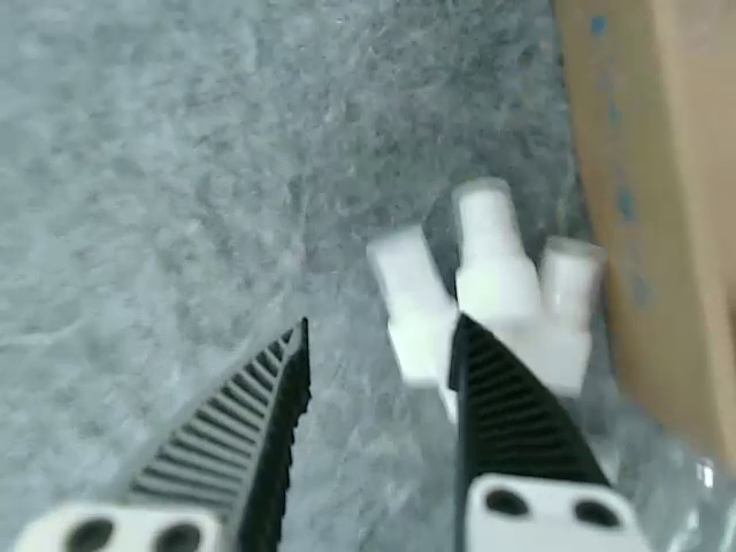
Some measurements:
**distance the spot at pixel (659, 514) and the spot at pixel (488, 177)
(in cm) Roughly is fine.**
12

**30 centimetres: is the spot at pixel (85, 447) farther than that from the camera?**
No.

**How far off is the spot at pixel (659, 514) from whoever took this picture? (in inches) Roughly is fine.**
7

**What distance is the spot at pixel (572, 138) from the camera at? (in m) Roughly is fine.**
0.16

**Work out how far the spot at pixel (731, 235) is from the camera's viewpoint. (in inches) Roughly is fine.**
6

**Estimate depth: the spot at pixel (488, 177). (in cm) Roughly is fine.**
16

